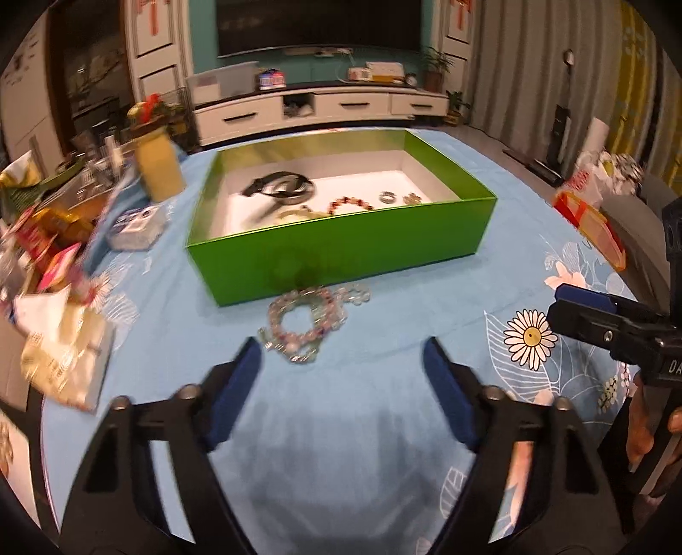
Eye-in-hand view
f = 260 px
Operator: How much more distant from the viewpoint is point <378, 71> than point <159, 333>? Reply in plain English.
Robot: 152.9cm farther.
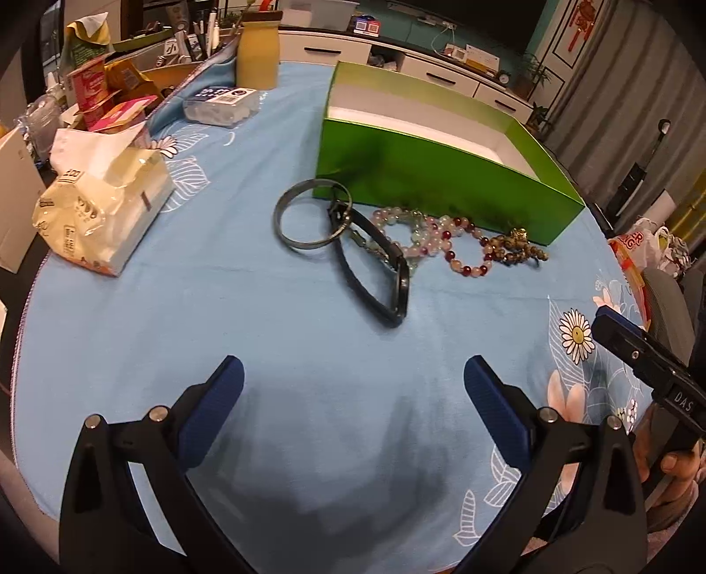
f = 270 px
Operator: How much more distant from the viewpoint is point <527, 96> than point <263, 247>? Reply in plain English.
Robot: 140.4cm farther.
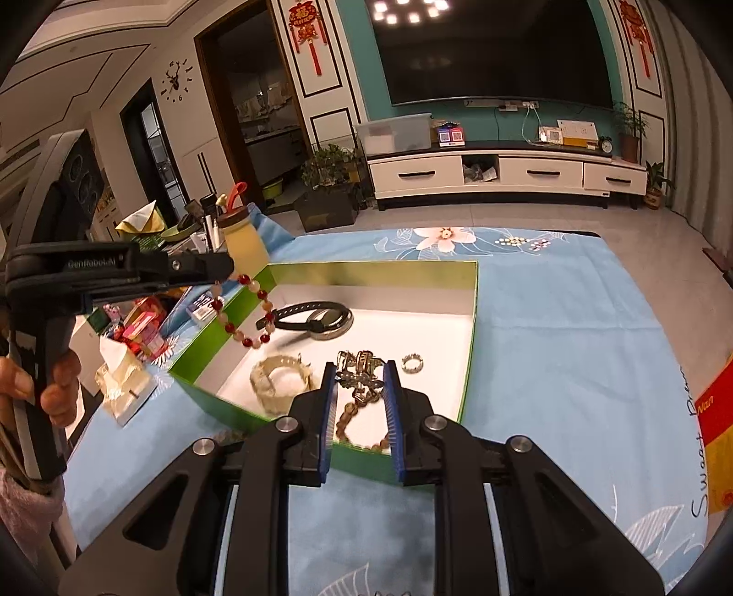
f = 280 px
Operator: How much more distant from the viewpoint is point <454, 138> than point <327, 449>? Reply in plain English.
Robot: 141.3cm farther.
